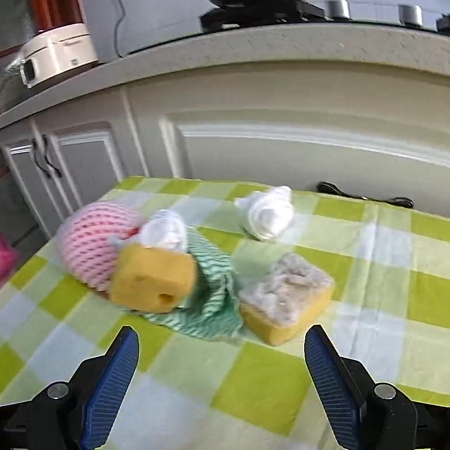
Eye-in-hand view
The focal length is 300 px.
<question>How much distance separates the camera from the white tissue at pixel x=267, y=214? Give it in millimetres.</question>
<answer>About 274 mm.</answer>
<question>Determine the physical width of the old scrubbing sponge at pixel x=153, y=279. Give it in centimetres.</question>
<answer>It's about 5.5 cm across.</answer>
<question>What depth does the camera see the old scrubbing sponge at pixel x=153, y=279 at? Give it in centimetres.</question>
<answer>It's 18.9 cm away.</answer>
